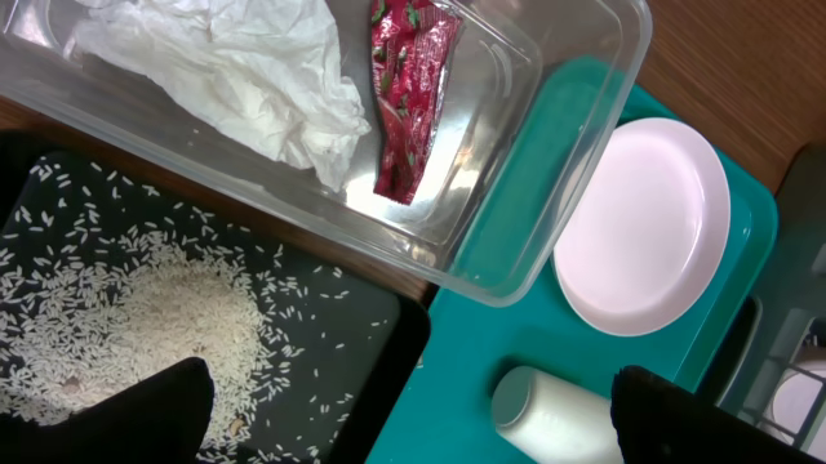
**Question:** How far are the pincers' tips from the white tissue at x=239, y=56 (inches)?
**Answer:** approx. 8.4 inches

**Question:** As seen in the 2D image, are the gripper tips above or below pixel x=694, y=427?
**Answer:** above

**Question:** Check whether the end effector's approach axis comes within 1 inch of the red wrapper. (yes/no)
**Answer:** no

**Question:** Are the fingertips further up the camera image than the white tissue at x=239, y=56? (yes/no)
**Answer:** no

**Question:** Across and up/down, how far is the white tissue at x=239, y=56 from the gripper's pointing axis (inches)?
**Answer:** 3.8 inches left, 2.3 inches up

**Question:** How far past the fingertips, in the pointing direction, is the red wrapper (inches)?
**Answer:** approx. 8.5 inches

